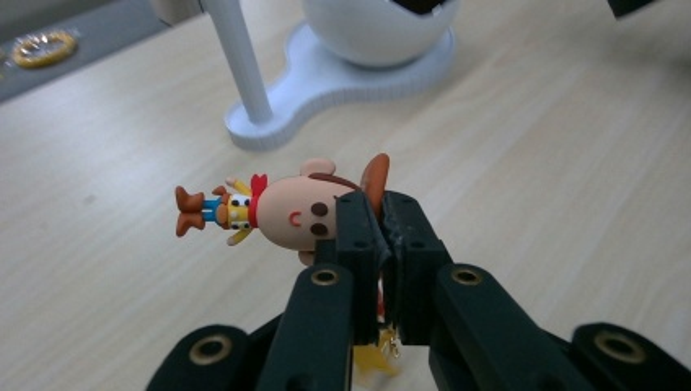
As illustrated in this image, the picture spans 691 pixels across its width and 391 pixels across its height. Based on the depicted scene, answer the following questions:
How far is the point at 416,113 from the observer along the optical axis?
29.6cm

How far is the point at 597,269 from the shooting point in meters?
0.20

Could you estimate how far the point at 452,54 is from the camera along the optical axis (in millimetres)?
331

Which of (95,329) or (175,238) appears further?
(175,238)

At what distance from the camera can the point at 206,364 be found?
5.3 centimetres

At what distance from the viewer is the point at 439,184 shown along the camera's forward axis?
0.25 m

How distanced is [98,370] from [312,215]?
0.522 ft

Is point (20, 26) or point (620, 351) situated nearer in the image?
point (620, 351)

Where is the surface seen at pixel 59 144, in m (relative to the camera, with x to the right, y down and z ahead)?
(-0.247, -0.045, 0.303)

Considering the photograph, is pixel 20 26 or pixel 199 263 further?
pixel 20 26

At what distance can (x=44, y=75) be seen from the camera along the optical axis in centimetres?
169.8

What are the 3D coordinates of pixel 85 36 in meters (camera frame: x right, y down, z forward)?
(-1.441, -0.882, 1.942)

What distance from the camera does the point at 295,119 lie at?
0.29 metres

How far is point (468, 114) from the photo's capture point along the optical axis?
290 mm

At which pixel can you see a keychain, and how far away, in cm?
(277, 214), 12.6 cm

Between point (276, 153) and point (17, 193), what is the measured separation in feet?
0.66

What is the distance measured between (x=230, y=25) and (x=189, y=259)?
0.498 ft

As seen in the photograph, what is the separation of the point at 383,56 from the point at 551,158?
0.15 metres
